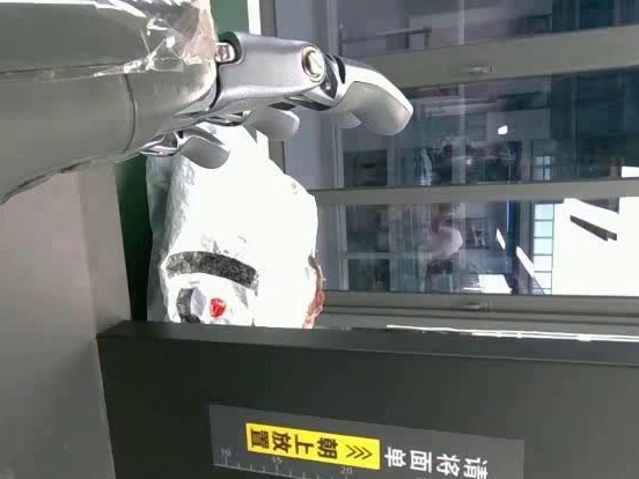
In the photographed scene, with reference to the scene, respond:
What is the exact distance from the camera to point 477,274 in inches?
87.64

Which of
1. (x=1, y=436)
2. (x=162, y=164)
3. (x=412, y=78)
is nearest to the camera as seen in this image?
(x=1, y=436)

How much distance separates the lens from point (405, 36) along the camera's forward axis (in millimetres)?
2194

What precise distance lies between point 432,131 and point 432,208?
13.17 inches

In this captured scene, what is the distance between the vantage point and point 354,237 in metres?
2.36

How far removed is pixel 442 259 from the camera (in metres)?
2.26

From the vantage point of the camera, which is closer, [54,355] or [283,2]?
[54,355]

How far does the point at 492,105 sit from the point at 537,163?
0.30 m

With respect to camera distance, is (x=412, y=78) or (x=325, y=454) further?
(x=412, y=78)

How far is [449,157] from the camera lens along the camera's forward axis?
2.19m

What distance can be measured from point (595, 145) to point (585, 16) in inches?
19.38

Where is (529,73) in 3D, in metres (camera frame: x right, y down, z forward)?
(0.830, -0.659, 2.046)

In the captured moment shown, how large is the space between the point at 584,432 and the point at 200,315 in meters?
0.30

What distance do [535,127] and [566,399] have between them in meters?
2.02

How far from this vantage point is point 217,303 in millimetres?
448

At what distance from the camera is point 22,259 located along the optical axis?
297mm

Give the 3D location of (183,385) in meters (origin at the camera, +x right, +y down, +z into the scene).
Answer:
(-0.098, 0.106, 0.350)

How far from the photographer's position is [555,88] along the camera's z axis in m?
2.04

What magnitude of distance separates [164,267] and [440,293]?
6.455 ft

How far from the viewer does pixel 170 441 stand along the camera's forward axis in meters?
0.36

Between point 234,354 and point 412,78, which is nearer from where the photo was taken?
point 234,354

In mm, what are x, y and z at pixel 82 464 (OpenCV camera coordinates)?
(-170, 162, 341)

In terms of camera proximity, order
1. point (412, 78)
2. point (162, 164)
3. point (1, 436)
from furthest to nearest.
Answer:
point (412, 78) > point (162, 164) > point (1, 436)
